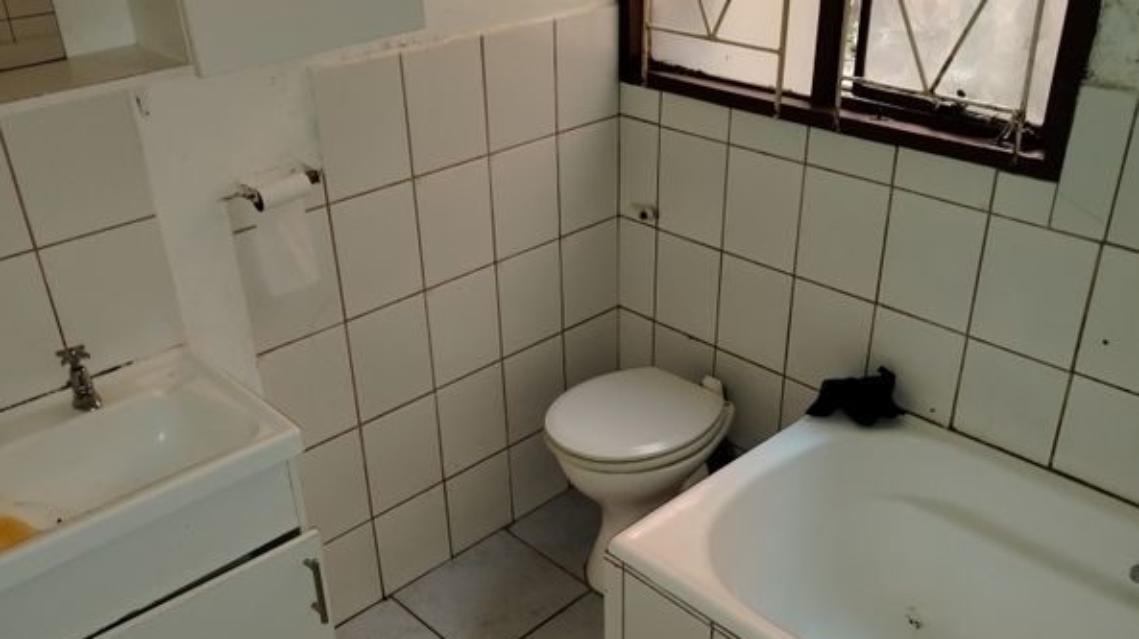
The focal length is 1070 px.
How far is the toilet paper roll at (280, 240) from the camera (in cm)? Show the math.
Endpoints: (282, 175), (299, 289)
True size ≈ 20.8 cm
Apparent size = √((299 − 282)² + (289 − 175)²) = 115 px
Depth = focal length × true size / apparent size = 1070 × 20.8 / 115 = 193.5 cm
